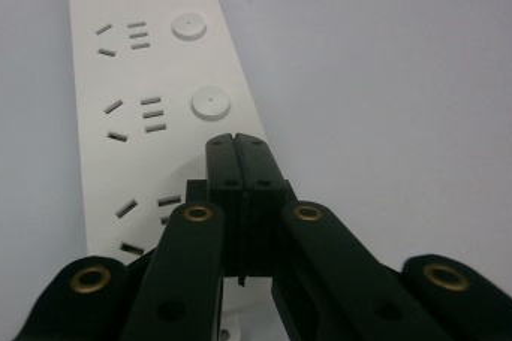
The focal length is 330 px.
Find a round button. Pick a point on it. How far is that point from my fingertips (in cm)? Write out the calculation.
Where the fingertips would meet: at (227, 165), depth ≈ 10.8 cm
Round button: at (210, 103), depth ≈ 12.3 cm
Forward = object depth - fingertip depth = 12.3 - 10.8 = 1.5 cm
Right of the fingertips ≈ -0.6 cm
Down from the fingertips ≈ -2.4 cm
Total distance = √(forward² + right² + down²) = √(1.5² + (-0.6)² + (-2.4)²) = 2.9 cm
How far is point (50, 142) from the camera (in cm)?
15.3
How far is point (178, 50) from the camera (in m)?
0.136
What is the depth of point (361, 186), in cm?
14.8
